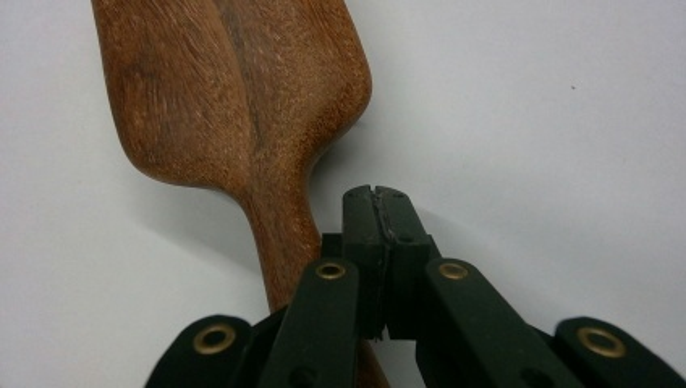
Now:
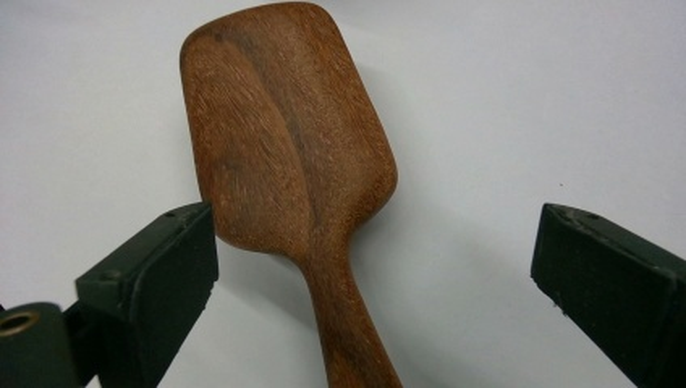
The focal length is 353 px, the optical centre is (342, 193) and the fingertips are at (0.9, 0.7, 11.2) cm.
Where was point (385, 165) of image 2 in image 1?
[355, 70]
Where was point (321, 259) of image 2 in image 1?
[266, 192]
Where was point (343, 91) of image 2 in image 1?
out of view
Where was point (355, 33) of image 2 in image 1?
out of view
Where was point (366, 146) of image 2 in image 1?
[329, 44]
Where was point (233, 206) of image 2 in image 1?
[151, 125]
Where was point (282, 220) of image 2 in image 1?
[214, 142]
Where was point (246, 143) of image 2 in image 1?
[166, 40]
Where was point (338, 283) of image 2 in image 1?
[289, 223]
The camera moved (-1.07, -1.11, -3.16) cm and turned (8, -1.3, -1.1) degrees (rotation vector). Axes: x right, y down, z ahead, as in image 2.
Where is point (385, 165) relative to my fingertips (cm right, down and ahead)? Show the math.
In image 1: (355, 70)
Lens distortion: small
With the camera's turn undone = (355, 70) rotated by (-8, 1.3, 1.1) degrees = (364, 123)
Disparity in y = 123 − 165 = -42 px
Pixels from centre = 123 − 193 = -70 px
Depth = (focal length × move down − pixels from centre × move ahead) ÷ disparity = (353 × (-1.11) − (-70) × (-3.16)) ÷ (-42) = (-391.83 − 221.2) ÷ (-42) = -613.03 ÷ (-42) = 14.6 cm
Right of the camera = (x − centre x) × depth ÷ focal length = (385 − 342) × 14.6 ÷ 353 = 1.8 cm
Down from the camera = (y − centre y) × depth ÷ focal length = (165 − 193) × 14.6 ÷ 353 = -1.2 cm
Offset = (right, down, depth) − fingertips = (1.8, -1.2, 14.6) − (0.9, 0.7, 11.2) = (0.9, -1.9, 3.4) cm
Between the fingers? no
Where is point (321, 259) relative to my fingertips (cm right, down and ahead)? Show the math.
In image 1: (266, 192)
Lens distortion: small
With the camera's turn undone = (266, 192) rotated by (-8, 1.3, 1.1) degrees = (273, 240)
Disparity in x = 273 − 321 = -48 px
Pixels from centre = 273 − 342 = -69 px
Depth = (focal length × move right − pixels from centre × move ahead) ÷ disparity = (353 × (-1.07) − (-69) × (-3.16)) ÷ (-48) = (-377.71 − 218.04) ÷ (-48) = -595.75 ÷ (-48) = 12.4 cm
Right of the camera = (x − centre x) × depth ÷ focal length = (321 − 342) × 12.4 ÷ 353 = -0.7 cm
Down from the camera = (y − centre y) × depth ÷ focal length = (259 − 193) × 12.4 ÷ 353 = 2.3 cm
Offset = (right, down, depth) − fingertips = (-0.7, 2.3, 12.4) − (0.9, 0.7, 11.2) = (-1.6, 1.6, 1.2) cm
Between the fingers? no
